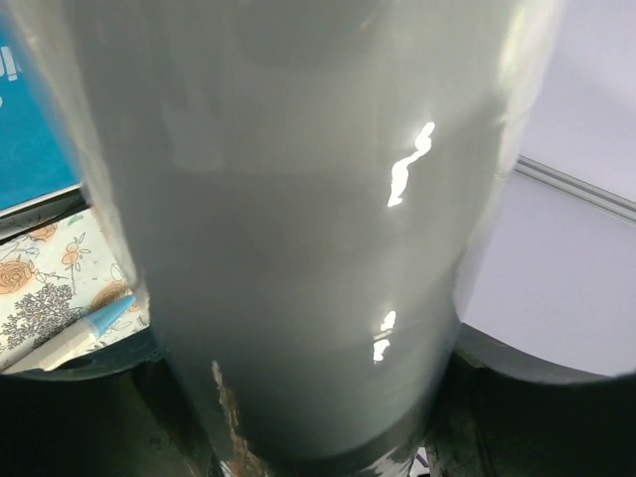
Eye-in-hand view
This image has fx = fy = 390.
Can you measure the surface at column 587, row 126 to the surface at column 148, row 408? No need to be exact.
about 33 inches
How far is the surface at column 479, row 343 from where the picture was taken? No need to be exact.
about 3 inches
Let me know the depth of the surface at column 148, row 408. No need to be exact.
about 3 inches
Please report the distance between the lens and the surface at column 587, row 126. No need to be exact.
about 27 inches
